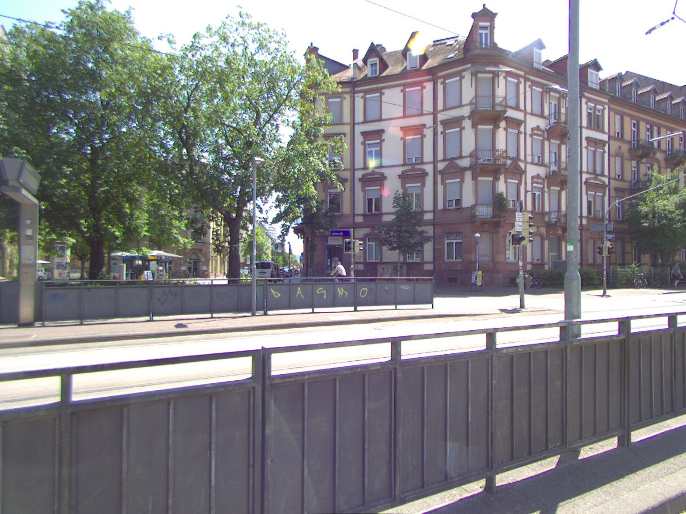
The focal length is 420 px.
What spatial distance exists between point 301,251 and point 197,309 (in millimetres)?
25267

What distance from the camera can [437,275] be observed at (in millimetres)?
31144

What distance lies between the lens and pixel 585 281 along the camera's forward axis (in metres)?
28.8

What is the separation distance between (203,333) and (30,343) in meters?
2.94

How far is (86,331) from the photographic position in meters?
8.42

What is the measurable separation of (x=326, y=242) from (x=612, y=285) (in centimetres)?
2126

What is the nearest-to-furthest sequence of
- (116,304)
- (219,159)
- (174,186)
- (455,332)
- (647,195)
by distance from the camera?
(455,332), (116,304), (174,186), (219,159), (647,195)

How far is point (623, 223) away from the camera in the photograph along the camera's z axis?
37314mm

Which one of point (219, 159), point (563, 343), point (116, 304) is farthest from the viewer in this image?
point (219, 159)

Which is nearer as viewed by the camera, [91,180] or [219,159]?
[91,180]

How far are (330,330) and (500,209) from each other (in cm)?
2385

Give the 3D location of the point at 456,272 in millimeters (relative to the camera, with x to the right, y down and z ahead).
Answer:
(8231, 1072, 30161)

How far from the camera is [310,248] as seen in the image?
103ft

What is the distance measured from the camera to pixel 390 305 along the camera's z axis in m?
13.6

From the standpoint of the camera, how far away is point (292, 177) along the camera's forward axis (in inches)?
742

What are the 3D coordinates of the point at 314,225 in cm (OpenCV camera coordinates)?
(-206, -220, 3080)

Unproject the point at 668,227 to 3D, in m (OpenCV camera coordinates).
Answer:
(24.79, -2.17, 31.01)

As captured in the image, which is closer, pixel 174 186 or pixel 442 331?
pixel 442 331

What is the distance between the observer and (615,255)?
37.1 m

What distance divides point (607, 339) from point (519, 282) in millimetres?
6990

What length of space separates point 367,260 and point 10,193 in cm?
2654

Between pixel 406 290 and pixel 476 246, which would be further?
pixel 476 246

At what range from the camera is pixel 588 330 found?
9.35m
